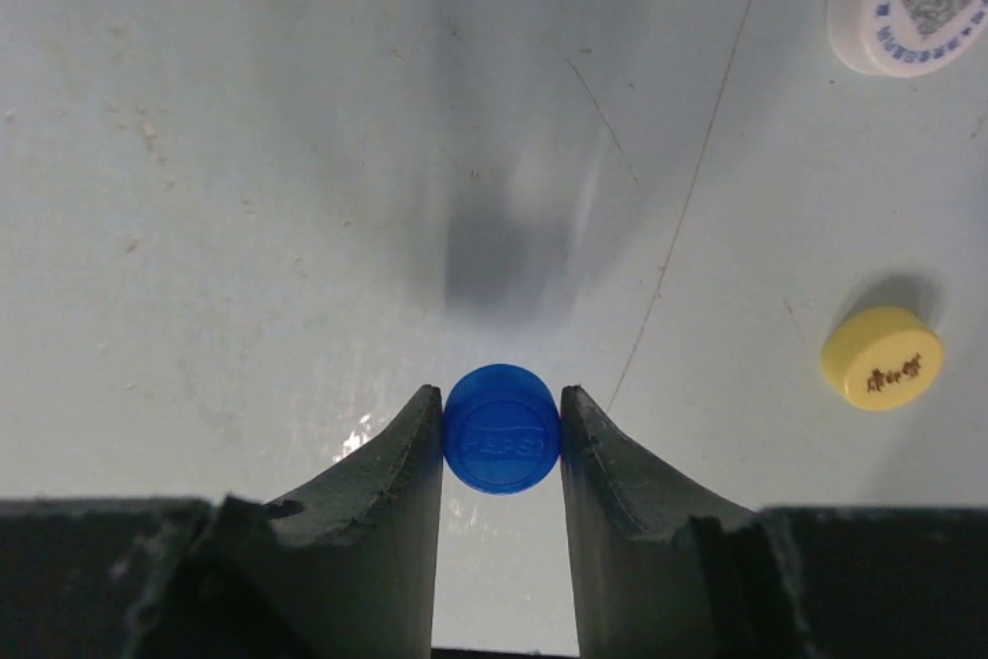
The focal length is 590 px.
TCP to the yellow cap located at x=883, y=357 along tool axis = 0.7 inches
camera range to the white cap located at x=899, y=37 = 4.8 inches
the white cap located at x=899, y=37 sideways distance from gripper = right: 3.2 inches
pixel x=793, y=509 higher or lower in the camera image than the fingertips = lower
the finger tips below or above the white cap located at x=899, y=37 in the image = below
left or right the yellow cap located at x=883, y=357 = right
